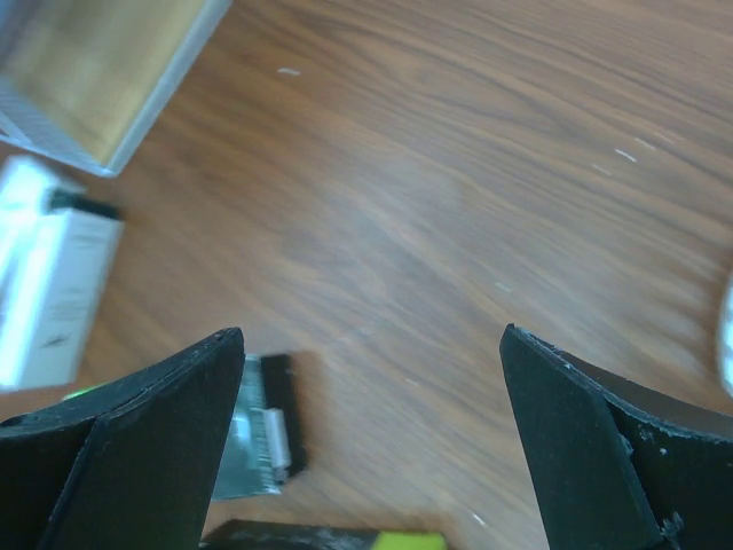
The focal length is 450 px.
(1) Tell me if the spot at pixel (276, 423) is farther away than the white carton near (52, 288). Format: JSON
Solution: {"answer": false}
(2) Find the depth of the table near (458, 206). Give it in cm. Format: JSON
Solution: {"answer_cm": 34.4}
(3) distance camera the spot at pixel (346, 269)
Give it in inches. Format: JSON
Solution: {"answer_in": 14.4}
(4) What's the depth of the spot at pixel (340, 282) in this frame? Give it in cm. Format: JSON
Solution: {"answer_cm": 36.6}
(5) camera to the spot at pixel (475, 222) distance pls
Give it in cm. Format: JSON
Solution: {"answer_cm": 34.0}
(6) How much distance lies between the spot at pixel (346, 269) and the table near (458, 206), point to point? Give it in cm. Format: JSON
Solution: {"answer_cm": 10.2}
